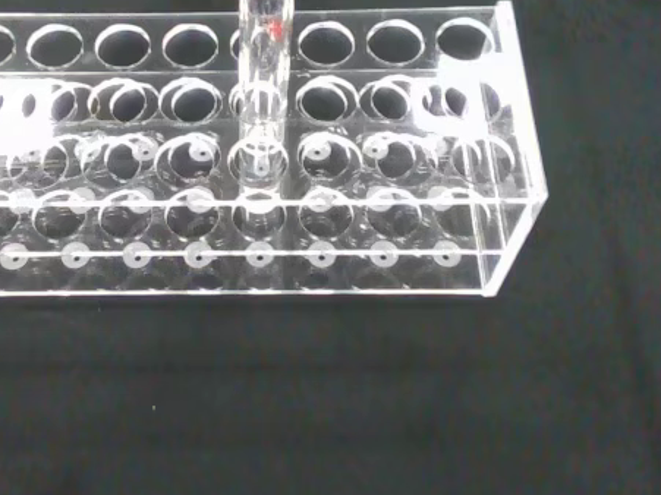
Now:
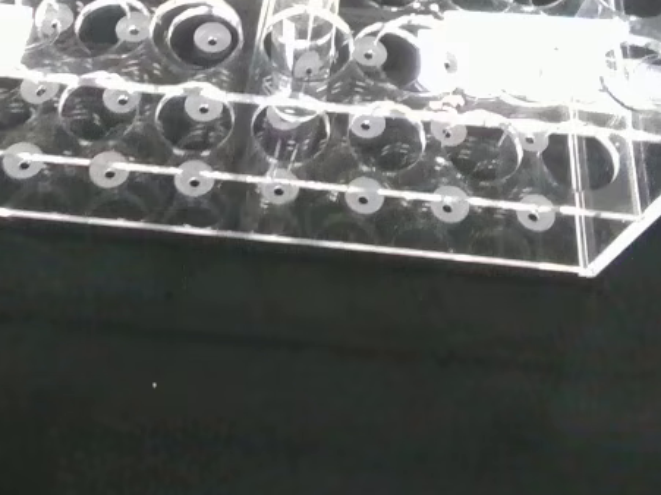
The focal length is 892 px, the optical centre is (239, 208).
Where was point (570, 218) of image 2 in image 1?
[471, 256]
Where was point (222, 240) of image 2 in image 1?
[227, 297]
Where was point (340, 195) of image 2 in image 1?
[303, 257]
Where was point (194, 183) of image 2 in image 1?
[198, 258]
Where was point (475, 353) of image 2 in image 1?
[411, 361]
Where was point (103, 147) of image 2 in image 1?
[131, 240]
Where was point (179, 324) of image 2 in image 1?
[196, 361]
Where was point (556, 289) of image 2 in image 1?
[467, 308]
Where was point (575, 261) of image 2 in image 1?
[479, 286]
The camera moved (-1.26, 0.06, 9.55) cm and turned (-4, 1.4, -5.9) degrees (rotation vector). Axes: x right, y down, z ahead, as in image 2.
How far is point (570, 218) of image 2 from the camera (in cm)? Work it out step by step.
Same point in image 1: (471, 256)
Lens distortion: small
Corrected for the turn = (471, 256) rotated by (4, -1.4, 5.9) degrees = (445, 216)
Shift in x = 445 - 570 = -125 px
Pixels from centre = 445 - 239 = 206 px
Depth = (focal length * move right - pixels from centre * move ahead) / shift = (892 * (-1.26) - 206 * 9.55) / (-125) = (-1123.92 - 1967.3) / (-125) = -3091.22 / (-125) = 24.7 cm
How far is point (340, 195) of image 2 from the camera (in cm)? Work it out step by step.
Same point in image 1: (303, 257)
Lens distortion: small
Corrected for the turn = (303, 257) rotated by (4, -1.4, 5.9) degrees = (279, 200)
Shift in x = 279 - 340 = -61 px
Pixels from centre = 279 - 239 = 40 px
Depth = (focal length * move right - pixels from centre * move ahead) / shift = (892 * (-1.26) - 40 * 9.55) / (-61) = (-1123.92 - 382) / (-61) = -1505.92 / (-61) = 24.7 cm
